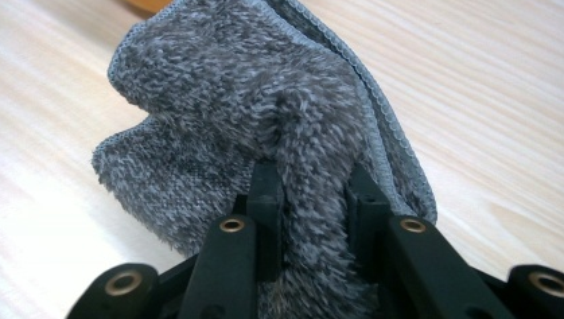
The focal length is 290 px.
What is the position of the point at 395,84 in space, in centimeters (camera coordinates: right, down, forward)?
(8.3, -5.5, 21.5)

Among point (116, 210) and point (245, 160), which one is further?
point (116, 210)

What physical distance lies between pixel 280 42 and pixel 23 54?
0.199 m

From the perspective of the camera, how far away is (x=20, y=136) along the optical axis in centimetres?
17.5

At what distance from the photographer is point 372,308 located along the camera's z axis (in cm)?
7.8

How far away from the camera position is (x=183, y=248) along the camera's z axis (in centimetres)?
10.9

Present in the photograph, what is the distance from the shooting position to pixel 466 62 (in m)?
0.229

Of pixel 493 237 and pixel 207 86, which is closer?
pixel 207 86

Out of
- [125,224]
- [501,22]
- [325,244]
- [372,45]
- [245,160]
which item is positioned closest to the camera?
[325,244]

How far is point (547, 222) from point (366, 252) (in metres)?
0.177

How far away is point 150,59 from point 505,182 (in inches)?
8.53

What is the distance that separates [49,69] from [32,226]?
107 mm

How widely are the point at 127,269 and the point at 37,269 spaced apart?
0.430 feet

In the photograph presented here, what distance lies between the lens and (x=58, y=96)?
188mm

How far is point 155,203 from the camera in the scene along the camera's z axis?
0.111 meters

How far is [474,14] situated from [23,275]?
365 mm

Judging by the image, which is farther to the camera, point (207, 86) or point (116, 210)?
point (116, 210)

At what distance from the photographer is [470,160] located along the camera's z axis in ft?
0.638

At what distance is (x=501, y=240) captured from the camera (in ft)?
0.573

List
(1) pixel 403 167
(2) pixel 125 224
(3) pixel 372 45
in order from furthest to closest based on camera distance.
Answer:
(3) pixel 372 45 → (2) pixel 125 224 → (1) pixel 403 167

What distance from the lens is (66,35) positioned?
0.680 ft

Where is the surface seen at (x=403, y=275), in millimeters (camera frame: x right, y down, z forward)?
(25, 24, 60)

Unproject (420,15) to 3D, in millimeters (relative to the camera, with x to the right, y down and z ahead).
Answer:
(117, -122, 246)
